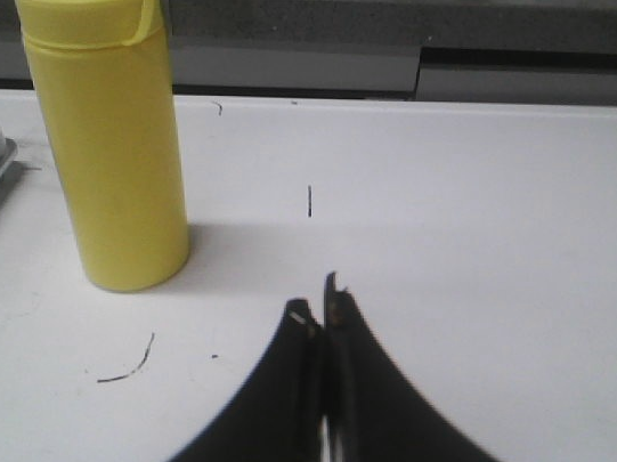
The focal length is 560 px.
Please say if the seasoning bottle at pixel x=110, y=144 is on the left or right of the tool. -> left
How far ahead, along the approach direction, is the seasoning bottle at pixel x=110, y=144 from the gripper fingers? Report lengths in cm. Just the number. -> 16
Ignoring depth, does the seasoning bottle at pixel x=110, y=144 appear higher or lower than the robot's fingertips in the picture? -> higher
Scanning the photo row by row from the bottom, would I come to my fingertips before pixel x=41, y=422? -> no
